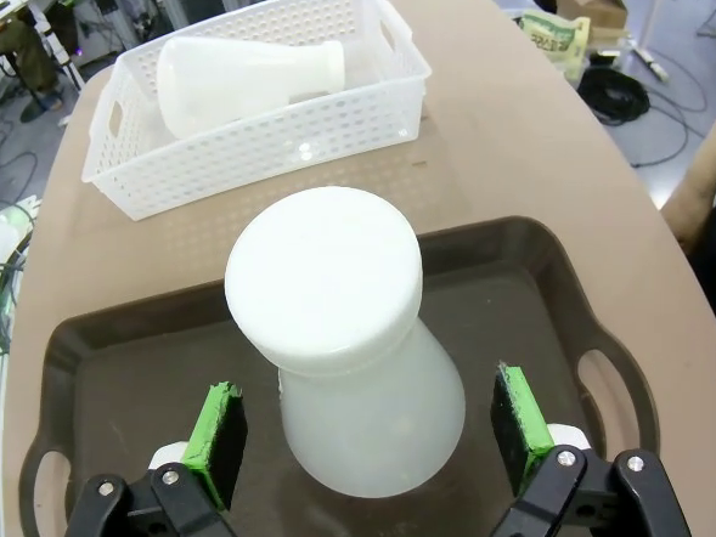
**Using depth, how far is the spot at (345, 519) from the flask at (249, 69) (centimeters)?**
Close to 36.3 centimeters.

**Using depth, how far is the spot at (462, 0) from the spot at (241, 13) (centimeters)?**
Close to 29.5 centimeters.

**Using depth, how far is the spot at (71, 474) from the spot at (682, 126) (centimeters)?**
Close to 218.1 centimeters.

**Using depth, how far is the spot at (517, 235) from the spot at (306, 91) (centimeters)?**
Close to 23.6 centimeters.

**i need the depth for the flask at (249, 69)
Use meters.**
0.363 meters from the camera.

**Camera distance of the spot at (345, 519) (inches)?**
That's 8.9 inches.

